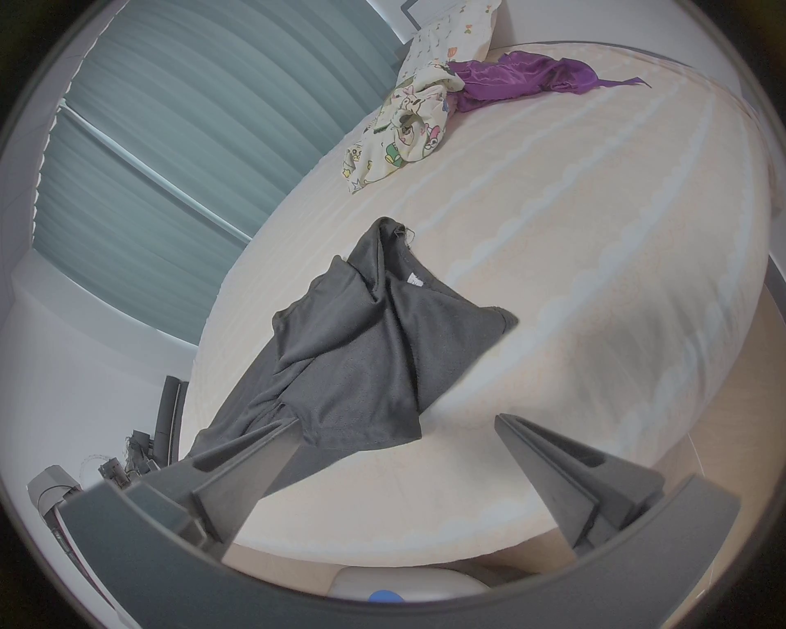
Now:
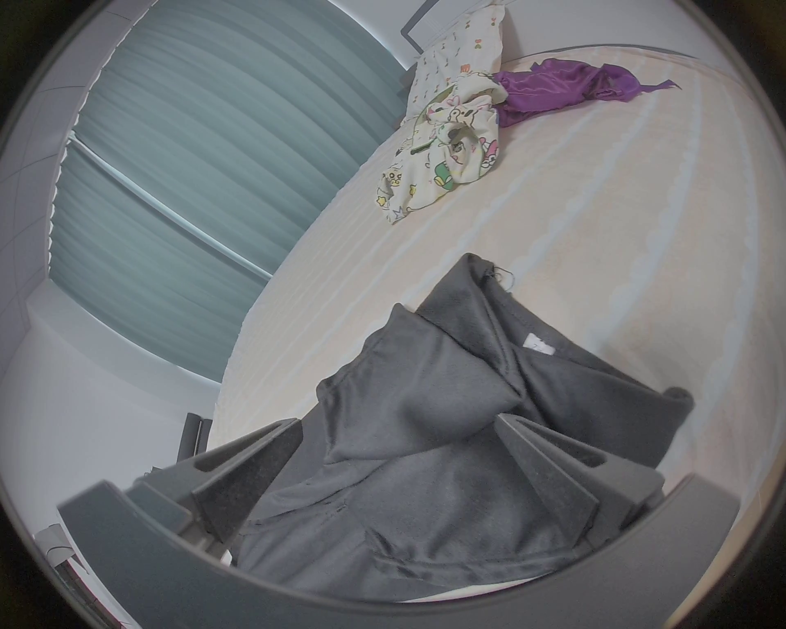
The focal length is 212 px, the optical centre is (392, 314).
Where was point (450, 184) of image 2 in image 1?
[399, 161]
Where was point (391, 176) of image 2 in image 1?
[353, 152]
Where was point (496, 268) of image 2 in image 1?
[406, 229]
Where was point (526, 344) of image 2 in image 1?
[408, 280]
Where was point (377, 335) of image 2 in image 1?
[319, 278]
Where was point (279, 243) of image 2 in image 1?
[261, 207]
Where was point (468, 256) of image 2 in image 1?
[383, 218]
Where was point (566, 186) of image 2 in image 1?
[479, 166]
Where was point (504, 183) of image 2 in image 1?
[437, 163]
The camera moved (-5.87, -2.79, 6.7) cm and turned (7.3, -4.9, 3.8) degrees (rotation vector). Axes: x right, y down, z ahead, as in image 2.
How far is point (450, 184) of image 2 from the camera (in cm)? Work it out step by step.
In image 1: (399, 161)
Lens distortion: too large to triangulate
Depth: about 26.3 cm
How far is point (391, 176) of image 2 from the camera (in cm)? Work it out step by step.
In image 1: (353, 152)
Lens distortion: too large to triangulate
Depth: about 31.4 cm
